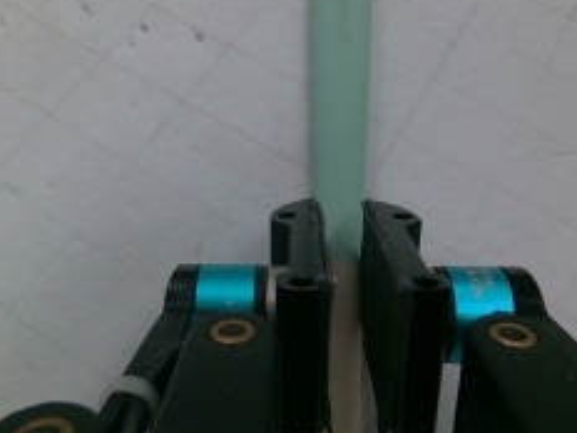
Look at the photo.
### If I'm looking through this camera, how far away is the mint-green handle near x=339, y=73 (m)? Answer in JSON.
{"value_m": 0.132}

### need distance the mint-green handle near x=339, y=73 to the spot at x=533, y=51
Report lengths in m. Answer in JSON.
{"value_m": 0.052}

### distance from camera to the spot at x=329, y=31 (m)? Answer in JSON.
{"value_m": 0.137}

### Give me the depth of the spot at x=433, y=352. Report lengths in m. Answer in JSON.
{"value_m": 0.074}

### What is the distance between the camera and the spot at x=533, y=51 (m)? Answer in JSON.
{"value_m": 0.139}

